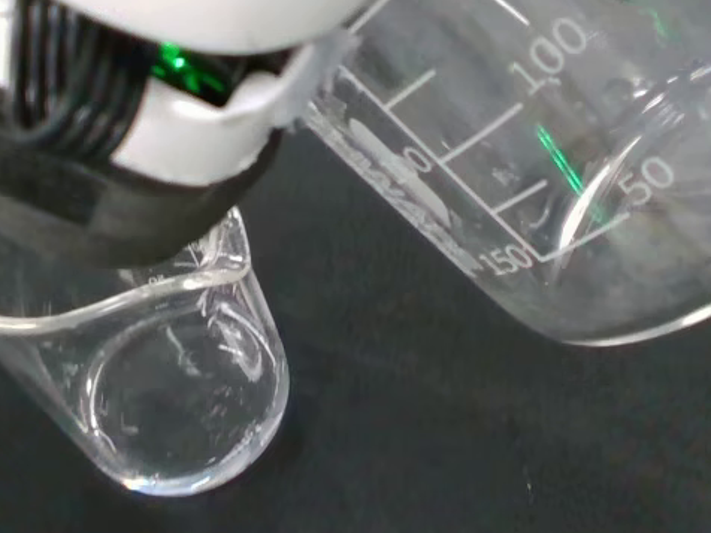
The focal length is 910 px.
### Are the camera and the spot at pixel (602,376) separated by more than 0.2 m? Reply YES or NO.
YES

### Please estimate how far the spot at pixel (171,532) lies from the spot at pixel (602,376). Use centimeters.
approx 13.1 cm

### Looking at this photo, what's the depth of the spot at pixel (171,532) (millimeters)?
About 255 mm from the camera.

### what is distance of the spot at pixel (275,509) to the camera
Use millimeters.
About 256 mm from the camera.

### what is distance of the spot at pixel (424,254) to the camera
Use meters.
The spot at pixel (424,254) sits about 0.301 m away.

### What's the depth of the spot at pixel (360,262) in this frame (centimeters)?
Around 30.2 cm.

